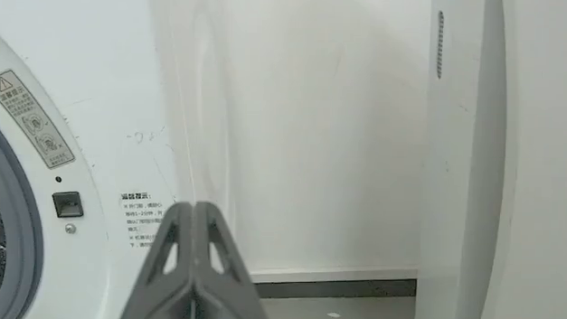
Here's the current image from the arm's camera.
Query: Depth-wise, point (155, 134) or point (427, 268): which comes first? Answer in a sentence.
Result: Checking point (155, 134) against point (427, 268), the one with less depth is point (155, 134).
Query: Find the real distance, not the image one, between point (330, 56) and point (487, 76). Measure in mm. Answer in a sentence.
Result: Point (487, 76) lies at a distance from point (330, 56) of about 332mm.
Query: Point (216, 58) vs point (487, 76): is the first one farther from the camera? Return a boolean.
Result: True
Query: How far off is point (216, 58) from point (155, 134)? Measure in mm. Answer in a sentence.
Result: In the real scene, point (155, 134) and point (216, 58) are separated by 371mm, point to point.
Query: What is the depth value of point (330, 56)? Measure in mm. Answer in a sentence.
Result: Point (330, 56) lies at roughly 801mm from the camera.
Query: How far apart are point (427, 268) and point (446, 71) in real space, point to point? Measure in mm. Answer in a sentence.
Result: The distance from point (427, 268) to point (446, 71) is 305mm.
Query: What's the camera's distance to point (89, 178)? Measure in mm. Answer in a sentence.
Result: Point (89, 178) appears at a camera distance of 328mm.
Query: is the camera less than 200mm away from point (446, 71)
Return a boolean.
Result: False
